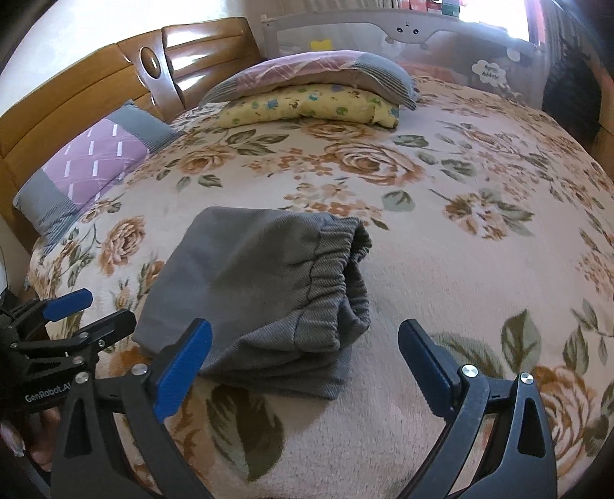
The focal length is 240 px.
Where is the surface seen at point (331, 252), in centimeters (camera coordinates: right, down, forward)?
(1.8, 0.0, 15.6)

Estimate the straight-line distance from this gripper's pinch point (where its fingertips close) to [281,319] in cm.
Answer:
2.2

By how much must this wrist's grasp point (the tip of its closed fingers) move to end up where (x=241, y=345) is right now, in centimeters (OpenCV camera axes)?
(-4.0, 2.0, 0.5)

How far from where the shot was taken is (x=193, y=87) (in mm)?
902

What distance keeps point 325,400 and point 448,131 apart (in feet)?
1.87

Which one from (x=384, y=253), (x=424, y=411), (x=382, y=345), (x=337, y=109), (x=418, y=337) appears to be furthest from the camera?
(x=337, y=109)

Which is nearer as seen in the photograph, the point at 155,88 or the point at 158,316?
the point at 158,316

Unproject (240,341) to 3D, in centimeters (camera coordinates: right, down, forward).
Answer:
(-4.0, 5.4, 13.5)

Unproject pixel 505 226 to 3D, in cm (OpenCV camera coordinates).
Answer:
(26.5, -3.5, 22.5)

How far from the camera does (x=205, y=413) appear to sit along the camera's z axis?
14.0cm

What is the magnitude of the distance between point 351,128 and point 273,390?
0.51 metres

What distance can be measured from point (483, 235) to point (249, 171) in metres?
0.38

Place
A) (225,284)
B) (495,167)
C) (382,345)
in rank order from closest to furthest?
(382,345), (225,284), (495,167)

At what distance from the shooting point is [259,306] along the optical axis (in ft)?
0.56

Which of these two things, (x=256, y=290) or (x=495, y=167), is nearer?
(x=256, y=290)

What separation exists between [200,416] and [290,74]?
0.63m

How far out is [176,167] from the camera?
0.49 m

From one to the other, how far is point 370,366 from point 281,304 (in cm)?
8.0

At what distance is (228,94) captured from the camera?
1.715 ft

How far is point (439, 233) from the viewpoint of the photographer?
23.6 centimetres

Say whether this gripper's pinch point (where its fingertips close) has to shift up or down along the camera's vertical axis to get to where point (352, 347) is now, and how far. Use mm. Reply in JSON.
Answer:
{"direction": "down", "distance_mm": 34}

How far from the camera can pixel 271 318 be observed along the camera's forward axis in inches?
6.23

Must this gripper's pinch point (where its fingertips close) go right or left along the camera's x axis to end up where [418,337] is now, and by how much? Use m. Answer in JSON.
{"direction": "right", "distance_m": 0.050}

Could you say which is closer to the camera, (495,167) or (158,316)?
(158,316)

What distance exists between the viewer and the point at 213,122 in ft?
2.28

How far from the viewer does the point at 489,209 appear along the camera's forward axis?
249mm
